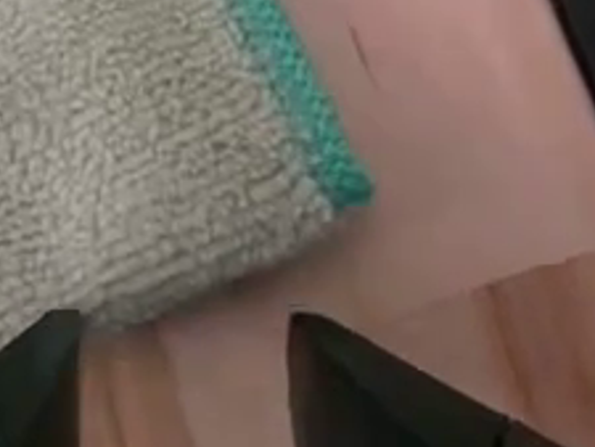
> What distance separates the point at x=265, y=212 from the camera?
It's 12.1 cm away.
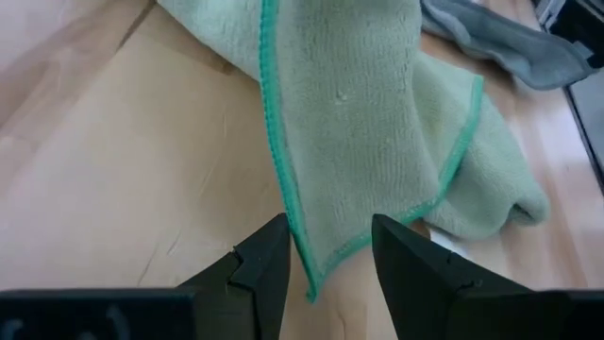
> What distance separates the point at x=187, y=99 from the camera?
It's 13.9 cm away.
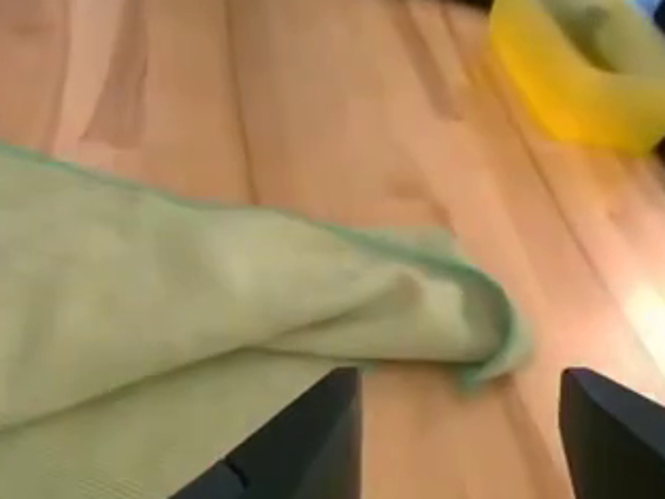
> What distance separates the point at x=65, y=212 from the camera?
It's 33.0 cm away.
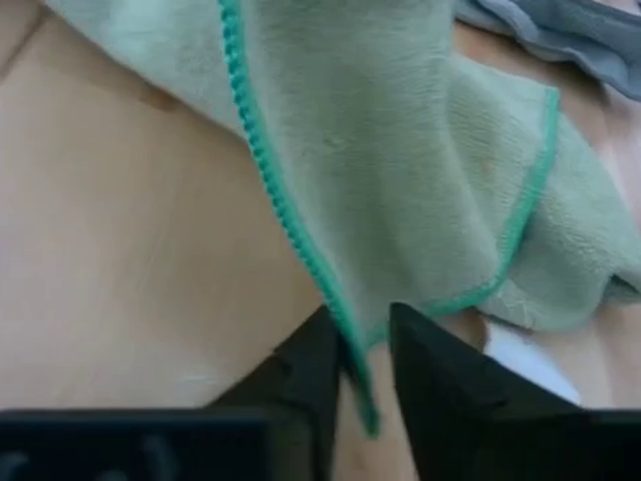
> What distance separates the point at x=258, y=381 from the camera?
It's 6.6 cm away.
